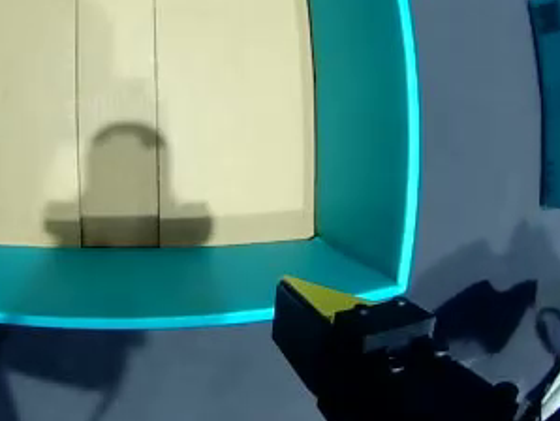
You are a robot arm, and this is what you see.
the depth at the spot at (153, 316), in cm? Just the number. 20.4
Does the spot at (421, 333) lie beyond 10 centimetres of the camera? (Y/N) N
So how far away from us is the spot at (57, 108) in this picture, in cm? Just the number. 27.8
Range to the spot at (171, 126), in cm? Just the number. 31.5
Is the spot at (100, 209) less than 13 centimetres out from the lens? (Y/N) N
